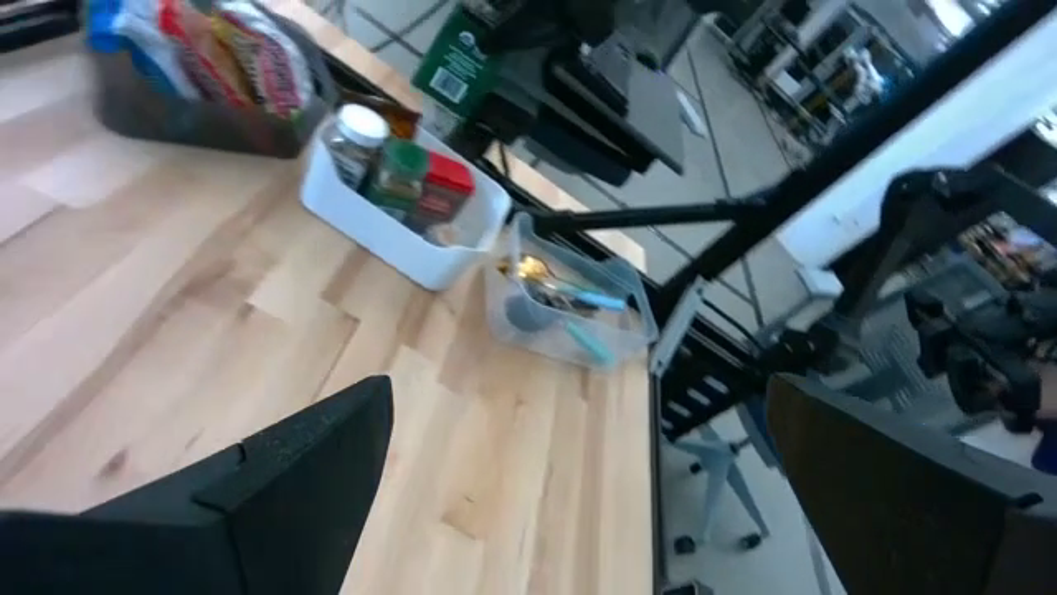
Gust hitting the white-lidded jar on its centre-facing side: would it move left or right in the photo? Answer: Left
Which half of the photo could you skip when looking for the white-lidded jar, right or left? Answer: Right
